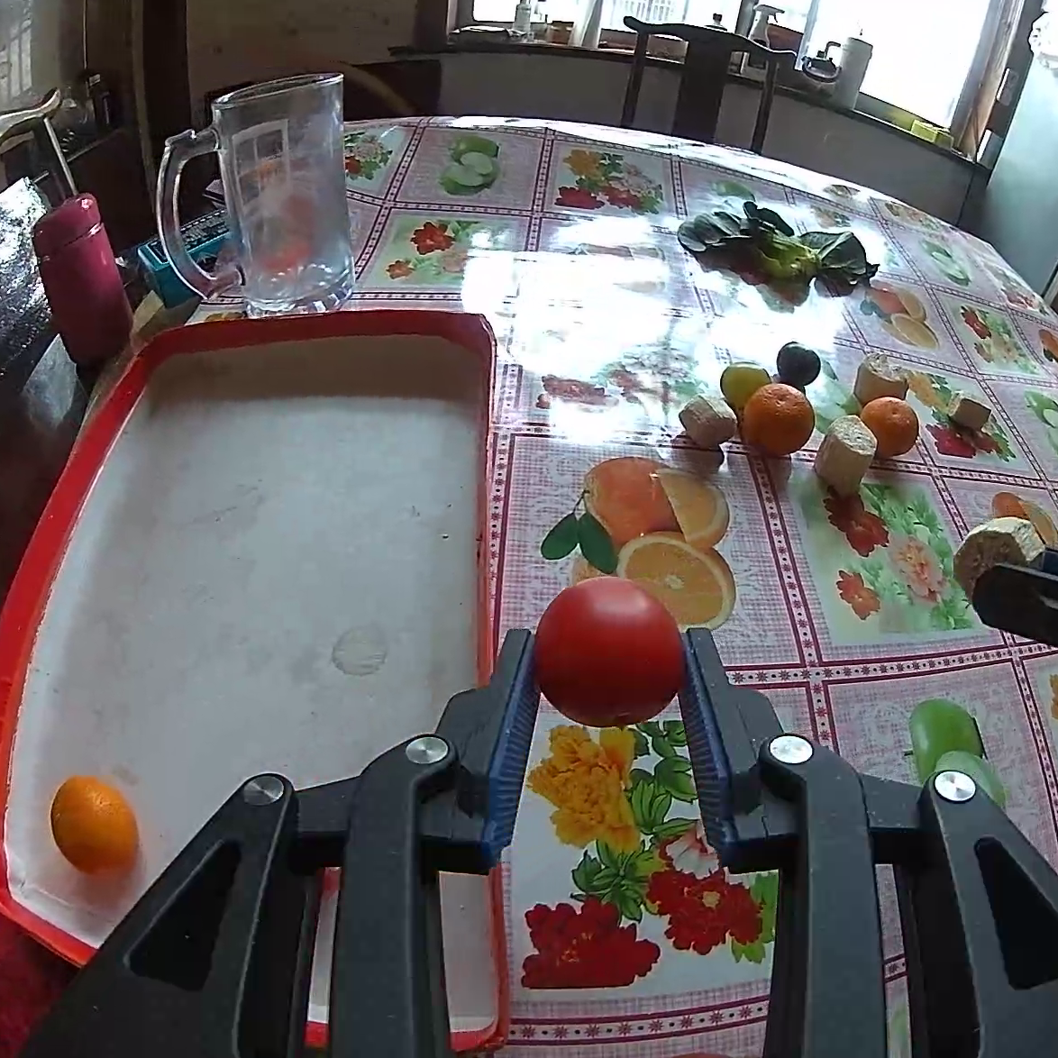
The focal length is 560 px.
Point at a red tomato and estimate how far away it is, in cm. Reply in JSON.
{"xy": [606, 643], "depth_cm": 10.5}
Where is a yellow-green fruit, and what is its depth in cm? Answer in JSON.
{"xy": [741, 379], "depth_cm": 28.3}
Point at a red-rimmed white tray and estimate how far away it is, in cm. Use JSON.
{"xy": [250, 583], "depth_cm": 18.3}
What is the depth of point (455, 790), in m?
0.07
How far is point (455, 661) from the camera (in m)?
0.18
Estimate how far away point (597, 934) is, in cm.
12.9
